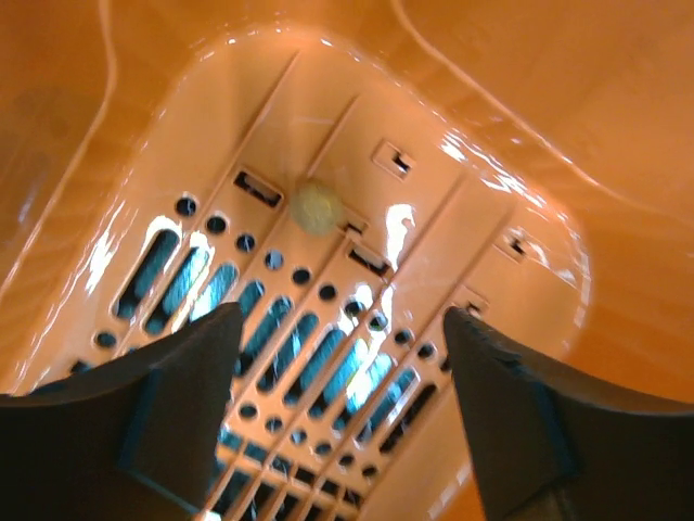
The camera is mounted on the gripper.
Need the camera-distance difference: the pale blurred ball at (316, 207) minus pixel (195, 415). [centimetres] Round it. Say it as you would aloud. nine centimetres
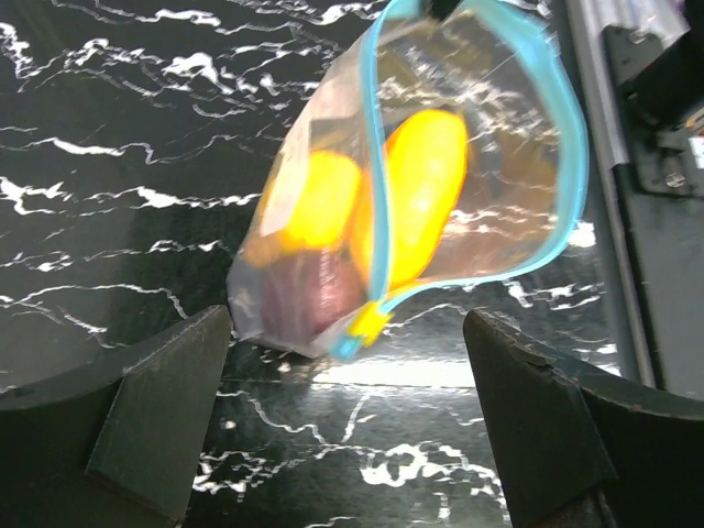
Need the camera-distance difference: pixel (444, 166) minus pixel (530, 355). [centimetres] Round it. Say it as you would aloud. fifteen centimetres
